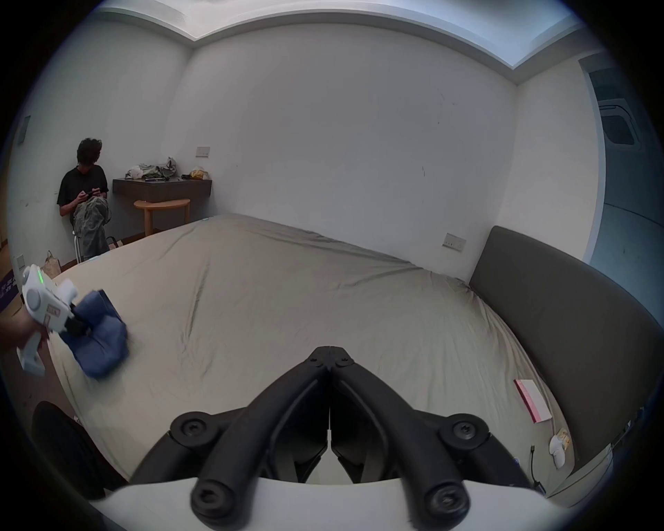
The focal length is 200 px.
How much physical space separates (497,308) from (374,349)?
0.946 m

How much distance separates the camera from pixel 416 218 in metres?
1.250

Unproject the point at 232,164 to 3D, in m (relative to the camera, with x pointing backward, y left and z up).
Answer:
(-1.322, 0.811, 0.823)

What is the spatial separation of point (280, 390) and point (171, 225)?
62.87 inches

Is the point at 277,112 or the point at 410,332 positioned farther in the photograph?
the point at 277,112

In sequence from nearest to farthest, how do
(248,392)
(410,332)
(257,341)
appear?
(248,392) → (257,341) → (410,332)

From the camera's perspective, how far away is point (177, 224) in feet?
3.770

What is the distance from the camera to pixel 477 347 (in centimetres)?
59.1

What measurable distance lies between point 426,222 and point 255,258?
1116 mm

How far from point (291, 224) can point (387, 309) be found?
39.18 inches

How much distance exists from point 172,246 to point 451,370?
3.948 ft

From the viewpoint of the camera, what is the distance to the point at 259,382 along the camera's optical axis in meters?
0.337

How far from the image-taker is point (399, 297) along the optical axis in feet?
2.710

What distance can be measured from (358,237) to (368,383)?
1.334 metres

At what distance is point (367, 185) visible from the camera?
1231 mm

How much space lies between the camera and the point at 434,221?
123.1 cm

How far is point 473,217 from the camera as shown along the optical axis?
45.50 inches

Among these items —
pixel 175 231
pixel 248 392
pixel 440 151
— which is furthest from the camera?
pixel 440 151

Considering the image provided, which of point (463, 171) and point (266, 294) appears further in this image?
point (463, 171)

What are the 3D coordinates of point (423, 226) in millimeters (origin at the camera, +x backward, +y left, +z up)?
(-1259, -634, 274)

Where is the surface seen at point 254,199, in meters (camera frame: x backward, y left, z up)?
(-1.399, 0.607, 0.513)

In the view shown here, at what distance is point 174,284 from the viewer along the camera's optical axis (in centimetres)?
50.8

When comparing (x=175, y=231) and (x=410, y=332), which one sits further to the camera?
(x=175, y=231)
